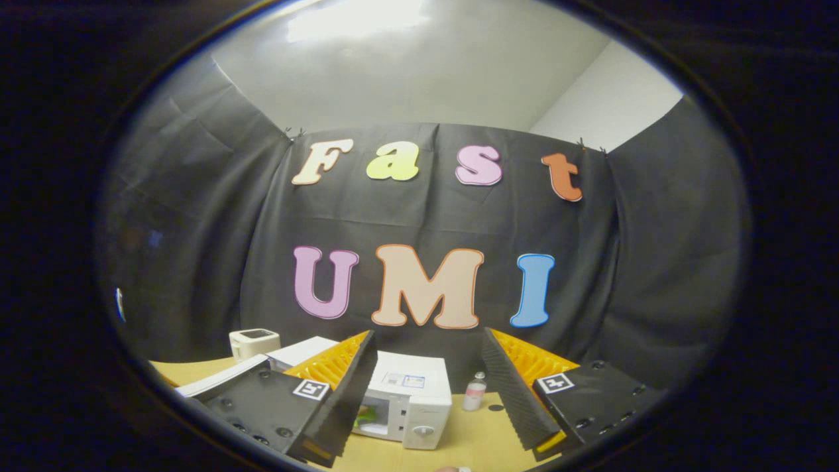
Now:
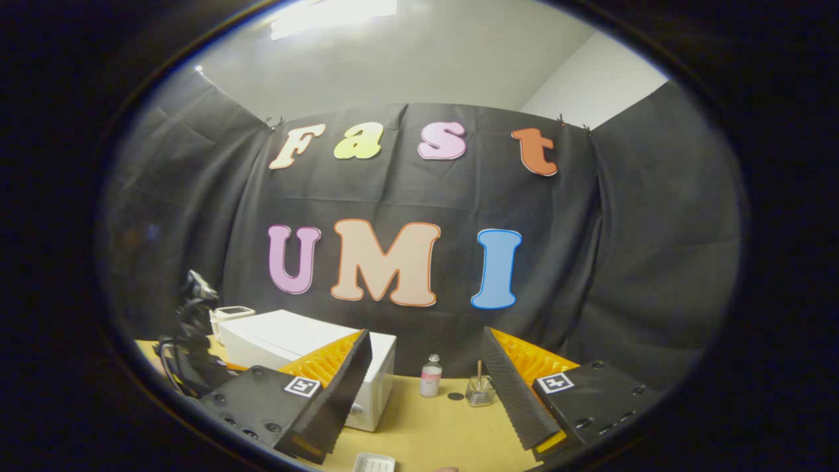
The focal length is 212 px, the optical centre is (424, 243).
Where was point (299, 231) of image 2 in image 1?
[333, 254]
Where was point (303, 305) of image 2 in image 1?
[338, 331]
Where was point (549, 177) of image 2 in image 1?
[576, 202]
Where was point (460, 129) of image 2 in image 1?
[494, 154]
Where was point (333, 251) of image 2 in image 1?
[373, 276]
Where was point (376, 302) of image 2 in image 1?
[419, 327]
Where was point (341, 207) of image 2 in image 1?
[380, 230]
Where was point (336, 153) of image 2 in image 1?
[370, 172]
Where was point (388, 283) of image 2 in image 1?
[433, 308]
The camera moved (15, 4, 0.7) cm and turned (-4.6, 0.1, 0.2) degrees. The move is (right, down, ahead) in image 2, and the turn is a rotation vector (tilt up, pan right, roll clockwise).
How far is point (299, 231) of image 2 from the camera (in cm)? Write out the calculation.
Match in image 1: (333, 254)
Lens distortion: too large to triangulate
Estimated depth ≈ 73.3 cm
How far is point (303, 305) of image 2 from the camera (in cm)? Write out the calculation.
Match in image 1: (338, 331)
Lens distortion: too large to triangulate
Estimated depth ≈ 70.3 cm
